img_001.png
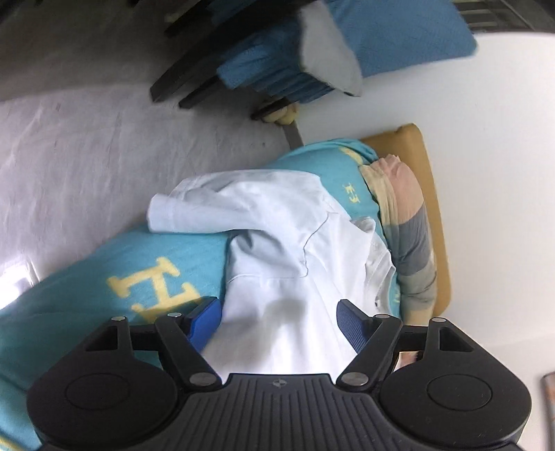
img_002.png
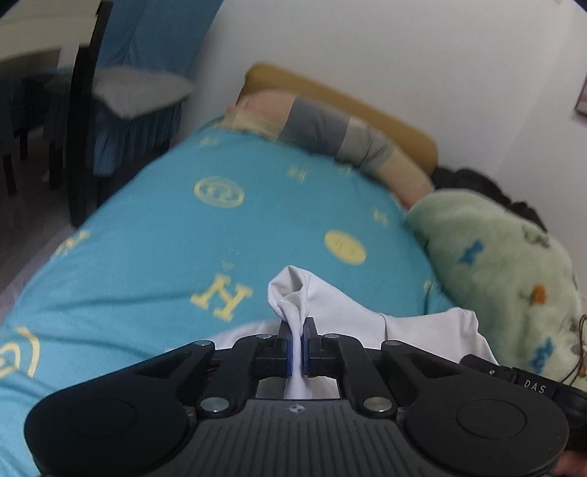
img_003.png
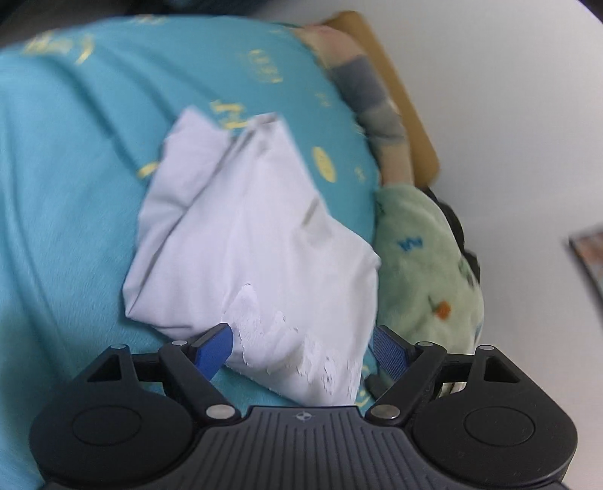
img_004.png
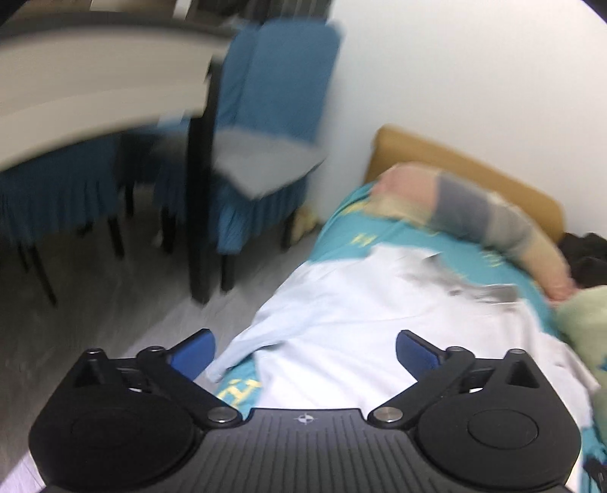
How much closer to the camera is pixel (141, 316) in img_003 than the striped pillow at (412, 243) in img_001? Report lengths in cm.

48.3 centimeters

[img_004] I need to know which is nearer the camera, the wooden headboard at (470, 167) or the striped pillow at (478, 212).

The striped pillow

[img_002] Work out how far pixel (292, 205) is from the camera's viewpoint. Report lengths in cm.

44.6 centimeters

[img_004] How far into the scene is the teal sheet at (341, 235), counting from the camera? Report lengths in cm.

55.2 centimeters

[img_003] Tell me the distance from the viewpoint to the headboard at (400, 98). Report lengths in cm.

94.5 centimeters

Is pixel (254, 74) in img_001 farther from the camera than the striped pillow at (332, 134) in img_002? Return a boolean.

False

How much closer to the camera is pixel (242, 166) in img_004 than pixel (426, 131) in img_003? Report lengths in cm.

42.7 centimeters

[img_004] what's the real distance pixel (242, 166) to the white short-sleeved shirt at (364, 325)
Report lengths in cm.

51.2 centimeters

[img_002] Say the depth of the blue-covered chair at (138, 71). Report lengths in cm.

79.3 centimeters

